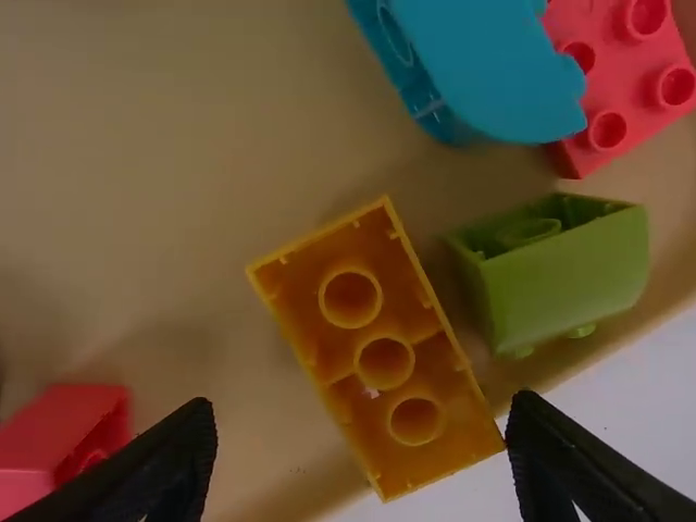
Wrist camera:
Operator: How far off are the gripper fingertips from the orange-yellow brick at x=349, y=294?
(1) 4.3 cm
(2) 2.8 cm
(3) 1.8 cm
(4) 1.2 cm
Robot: (2) 2.8 cm
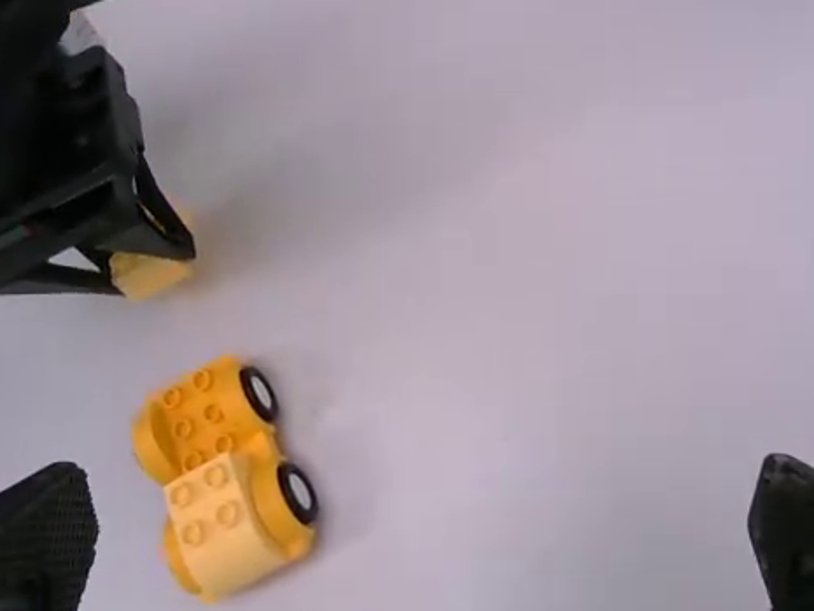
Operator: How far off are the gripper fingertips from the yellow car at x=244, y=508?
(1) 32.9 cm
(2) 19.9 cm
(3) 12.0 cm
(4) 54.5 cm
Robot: (2) 19.9 cm
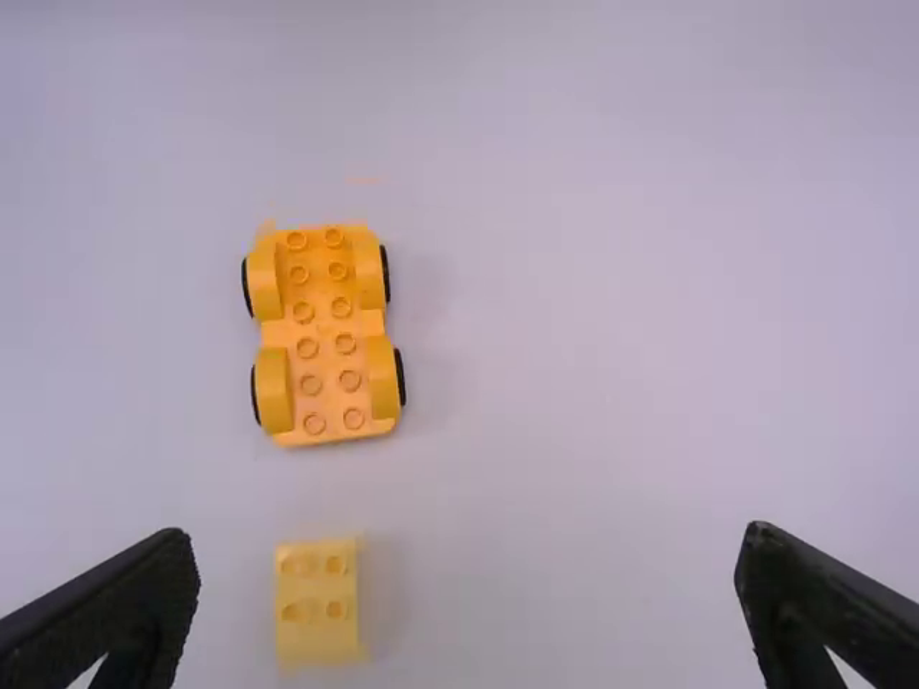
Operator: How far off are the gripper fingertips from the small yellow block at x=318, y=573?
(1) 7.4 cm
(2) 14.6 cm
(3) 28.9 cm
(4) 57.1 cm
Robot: (2) 14.6 cm
